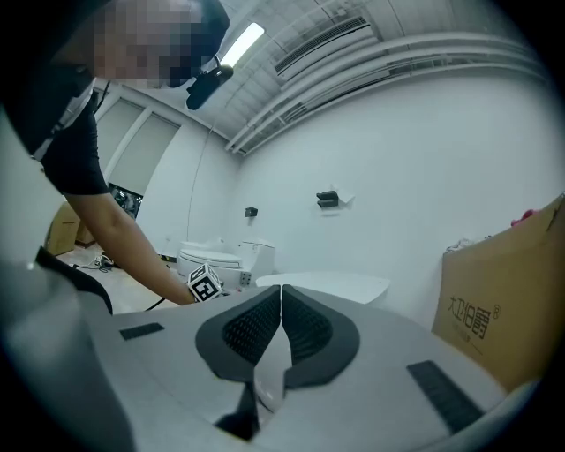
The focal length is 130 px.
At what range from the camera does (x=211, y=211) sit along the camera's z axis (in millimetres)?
2346

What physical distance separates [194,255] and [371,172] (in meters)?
1.388

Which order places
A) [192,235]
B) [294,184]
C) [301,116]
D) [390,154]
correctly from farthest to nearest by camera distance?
1. [192,235]
2. [301,116]
3. [294,184]
4. [390,154]

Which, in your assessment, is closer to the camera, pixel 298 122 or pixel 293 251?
pixel 293 251

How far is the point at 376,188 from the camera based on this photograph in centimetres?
83.8

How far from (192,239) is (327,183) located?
2311mm

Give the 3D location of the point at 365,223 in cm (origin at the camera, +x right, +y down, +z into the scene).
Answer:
(57.4, 0.8, 83.9)

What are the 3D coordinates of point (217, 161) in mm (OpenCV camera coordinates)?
(-1355, -1255, 2452)

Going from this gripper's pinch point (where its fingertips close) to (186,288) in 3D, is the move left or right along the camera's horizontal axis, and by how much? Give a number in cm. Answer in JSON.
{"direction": "left", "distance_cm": 24.0}

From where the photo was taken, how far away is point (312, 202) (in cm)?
121.2

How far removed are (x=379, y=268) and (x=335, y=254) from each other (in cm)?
32.1

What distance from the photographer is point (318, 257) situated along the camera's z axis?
1023 millimetres

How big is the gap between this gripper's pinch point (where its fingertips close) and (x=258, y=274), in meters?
0.944

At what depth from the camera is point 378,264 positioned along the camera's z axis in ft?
2.346

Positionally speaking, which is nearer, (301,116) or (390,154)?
(390,154)

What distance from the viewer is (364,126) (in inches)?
39.47

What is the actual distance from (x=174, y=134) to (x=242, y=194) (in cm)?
184.9

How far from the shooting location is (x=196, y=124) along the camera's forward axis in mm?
2084

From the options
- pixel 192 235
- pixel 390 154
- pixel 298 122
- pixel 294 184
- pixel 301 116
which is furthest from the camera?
pixel 192 235

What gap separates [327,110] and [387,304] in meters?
2.131

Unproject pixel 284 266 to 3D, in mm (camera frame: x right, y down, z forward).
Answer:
(14, 412, 1224)

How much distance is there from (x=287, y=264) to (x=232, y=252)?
1.121m

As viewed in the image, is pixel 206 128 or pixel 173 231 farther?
pixel 206 128

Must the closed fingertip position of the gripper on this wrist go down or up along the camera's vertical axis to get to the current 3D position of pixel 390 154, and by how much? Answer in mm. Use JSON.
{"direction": "up", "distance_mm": 576}

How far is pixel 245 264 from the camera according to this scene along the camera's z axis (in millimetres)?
1023

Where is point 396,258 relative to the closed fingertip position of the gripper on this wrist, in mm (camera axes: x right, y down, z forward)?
(693, 162, 541)

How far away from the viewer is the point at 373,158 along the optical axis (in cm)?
89.0
